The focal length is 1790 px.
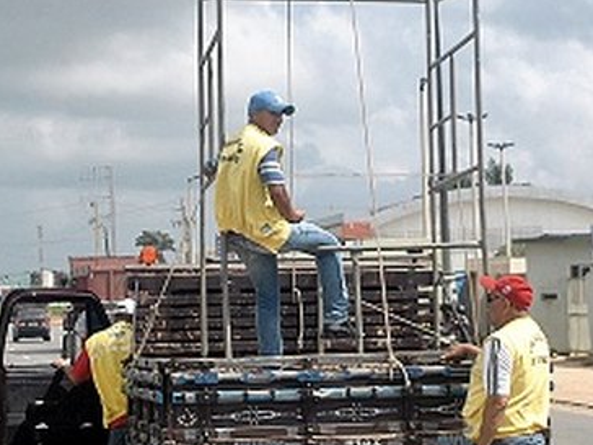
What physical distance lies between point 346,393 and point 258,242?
3.13ft

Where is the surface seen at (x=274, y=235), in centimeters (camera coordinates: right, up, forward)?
(-12, -7, 957)

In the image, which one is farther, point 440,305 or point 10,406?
point 10,406

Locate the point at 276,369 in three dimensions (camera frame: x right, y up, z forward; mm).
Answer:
(-102, -753, 9299)

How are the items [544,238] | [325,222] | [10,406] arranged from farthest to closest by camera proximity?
[544,238] > [325,222] > [10,406]

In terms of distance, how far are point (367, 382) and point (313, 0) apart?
239 centimetres

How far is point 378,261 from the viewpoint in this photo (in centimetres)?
1071

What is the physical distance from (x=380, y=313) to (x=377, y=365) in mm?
1126

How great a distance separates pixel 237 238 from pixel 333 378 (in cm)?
105

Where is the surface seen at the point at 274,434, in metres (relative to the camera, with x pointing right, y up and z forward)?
(-0.11, -1.07, 9.19)

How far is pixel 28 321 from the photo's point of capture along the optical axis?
155 feet

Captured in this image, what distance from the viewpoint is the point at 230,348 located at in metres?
10.1

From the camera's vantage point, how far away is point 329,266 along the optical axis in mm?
9838

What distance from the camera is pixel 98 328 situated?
1260cm

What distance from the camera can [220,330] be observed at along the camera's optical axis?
10.5m

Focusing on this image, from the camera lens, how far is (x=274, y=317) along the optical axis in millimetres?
9951

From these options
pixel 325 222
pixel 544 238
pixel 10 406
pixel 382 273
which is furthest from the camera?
pixel 544 238

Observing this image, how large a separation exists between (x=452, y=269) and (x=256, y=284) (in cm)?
161

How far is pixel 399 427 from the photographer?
369 inches

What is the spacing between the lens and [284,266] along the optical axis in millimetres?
11053

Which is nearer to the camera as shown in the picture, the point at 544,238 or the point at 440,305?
the point at 440,305

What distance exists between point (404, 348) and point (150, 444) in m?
1.64
